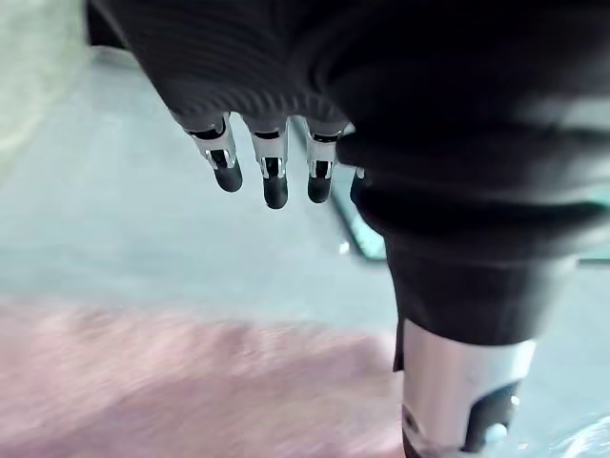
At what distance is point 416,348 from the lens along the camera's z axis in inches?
3.18

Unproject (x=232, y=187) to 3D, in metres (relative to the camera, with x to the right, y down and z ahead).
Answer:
(-0.052, -0.032, 0.183)

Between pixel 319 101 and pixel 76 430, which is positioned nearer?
pixel 319 101

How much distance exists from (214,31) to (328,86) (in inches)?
1.16

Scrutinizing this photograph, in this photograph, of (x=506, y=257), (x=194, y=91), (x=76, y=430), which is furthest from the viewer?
(x=76, y=430)

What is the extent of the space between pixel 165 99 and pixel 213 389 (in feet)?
0.598

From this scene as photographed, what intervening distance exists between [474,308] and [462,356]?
1.5cm

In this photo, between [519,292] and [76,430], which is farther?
[76,430]

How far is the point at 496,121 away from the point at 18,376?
26.3 centimetres

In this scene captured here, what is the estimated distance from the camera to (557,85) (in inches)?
1.76

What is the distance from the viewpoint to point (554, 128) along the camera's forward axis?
0.048 meters

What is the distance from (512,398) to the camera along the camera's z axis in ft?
0.255

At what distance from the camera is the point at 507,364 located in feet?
0.232

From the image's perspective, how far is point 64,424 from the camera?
6.43 inches

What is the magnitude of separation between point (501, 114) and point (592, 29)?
17 millimetres

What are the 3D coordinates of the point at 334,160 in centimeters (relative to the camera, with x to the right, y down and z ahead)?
(1.2, -4.6, 17.1)

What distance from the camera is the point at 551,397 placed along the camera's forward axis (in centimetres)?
19.2

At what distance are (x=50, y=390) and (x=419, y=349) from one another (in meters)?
0.218

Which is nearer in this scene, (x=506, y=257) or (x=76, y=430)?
(x=506, y=257)

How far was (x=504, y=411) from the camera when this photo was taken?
7.7cm

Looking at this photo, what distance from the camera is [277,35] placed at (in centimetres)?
6.2

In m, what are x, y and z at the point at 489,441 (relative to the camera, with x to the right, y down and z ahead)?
(0.048, 0.056, 0.080)

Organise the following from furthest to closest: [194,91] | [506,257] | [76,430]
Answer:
[76,430] > [194,91] > [506,257]
